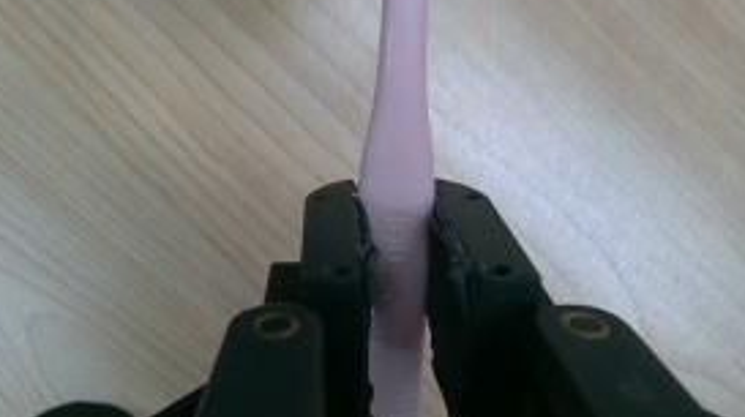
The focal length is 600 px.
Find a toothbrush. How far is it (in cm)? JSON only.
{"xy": [394, 178], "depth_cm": 8.7}
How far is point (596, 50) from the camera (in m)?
0.181
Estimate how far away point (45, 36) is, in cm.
18.8
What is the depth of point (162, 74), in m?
0.186
